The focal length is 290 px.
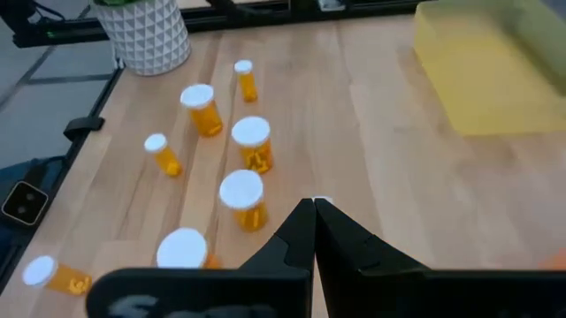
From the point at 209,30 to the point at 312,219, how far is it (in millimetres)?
619

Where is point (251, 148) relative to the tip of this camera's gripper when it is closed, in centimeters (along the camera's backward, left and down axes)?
(-21.9, 4.8, -3.1)

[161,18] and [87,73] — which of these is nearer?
[161,18]

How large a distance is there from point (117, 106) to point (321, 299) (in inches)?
17.44

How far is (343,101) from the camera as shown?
1.455 ft

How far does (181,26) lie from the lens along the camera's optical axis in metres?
0.507

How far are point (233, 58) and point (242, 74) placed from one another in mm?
142

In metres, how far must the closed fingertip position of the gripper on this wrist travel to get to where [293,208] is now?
0.237

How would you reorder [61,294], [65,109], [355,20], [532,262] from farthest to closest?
1. [65,109]
2. [355,20]
3. [61,294]
4. [532,262]

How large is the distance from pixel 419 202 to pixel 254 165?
8.03 inches

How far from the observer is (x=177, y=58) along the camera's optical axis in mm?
518

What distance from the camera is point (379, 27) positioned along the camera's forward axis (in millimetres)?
556

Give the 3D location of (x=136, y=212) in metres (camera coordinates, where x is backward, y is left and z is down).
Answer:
(-0.357, 0.185, 0.066)

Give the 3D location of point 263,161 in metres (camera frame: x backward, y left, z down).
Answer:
(-0.362, 0.026, 0.001)

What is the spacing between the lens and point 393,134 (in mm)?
396

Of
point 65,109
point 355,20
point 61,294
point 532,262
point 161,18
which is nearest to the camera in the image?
point 532,262

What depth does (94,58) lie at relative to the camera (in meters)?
2.188

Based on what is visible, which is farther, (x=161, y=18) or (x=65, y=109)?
(x=65, y=109)

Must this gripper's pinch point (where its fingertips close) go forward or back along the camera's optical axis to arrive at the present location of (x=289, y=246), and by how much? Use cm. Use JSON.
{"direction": "back", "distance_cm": 4.2}

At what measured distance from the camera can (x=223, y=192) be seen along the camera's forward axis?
286mm

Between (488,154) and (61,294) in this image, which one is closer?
(61,294)

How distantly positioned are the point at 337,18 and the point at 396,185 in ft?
1.323

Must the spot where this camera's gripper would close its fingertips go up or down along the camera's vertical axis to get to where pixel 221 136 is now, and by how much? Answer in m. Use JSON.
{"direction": "up", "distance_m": 0.053}

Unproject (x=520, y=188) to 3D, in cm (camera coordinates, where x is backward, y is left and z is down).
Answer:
(-33.1, -27.6, 3.3)

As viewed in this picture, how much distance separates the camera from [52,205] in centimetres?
37.4

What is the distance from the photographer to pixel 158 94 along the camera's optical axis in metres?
0.494

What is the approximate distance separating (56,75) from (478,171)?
264.1 centimetres
